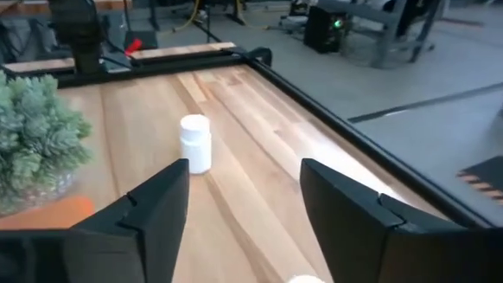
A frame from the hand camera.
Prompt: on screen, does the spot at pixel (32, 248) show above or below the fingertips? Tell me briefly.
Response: The spot at pixel (32, 248) appears below the fingertips in the photo.

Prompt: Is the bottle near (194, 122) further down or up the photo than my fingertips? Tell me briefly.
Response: The bottle near (194, 122) is further up in the photo.

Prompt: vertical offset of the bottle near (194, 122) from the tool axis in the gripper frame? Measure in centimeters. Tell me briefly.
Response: You'd move 6.4 centimeters down.

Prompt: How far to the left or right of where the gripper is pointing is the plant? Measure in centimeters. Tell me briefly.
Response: Roughly 19.9 centimeters left for the plant.

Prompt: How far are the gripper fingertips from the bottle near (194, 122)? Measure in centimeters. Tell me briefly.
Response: Roughly 25.0 centimeters.

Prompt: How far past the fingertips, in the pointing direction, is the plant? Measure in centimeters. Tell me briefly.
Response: I'd say 14.0 centimeters.

